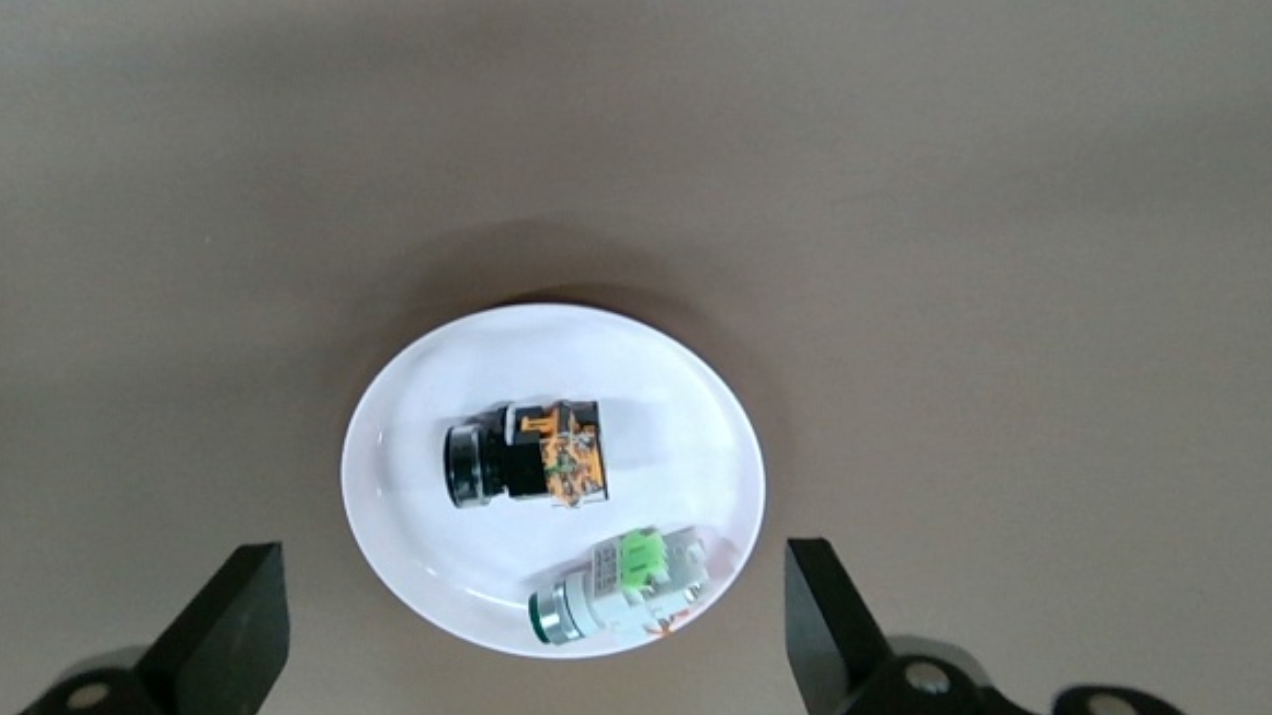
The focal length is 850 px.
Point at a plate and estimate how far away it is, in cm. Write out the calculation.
Position in the image: (466, 566)
Edges: (343, 481), (764, 481)
Apparent span = 764 - 343 = 421 px
Physical span ≈ 18.4 cm
Distance from the camera = focal length · physical span / apparent span = 850 · 18.4 / 421 = 37.1 cm
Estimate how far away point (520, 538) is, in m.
0.397
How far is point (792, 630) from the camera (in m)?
0.144
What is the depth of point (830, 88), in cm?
32.3
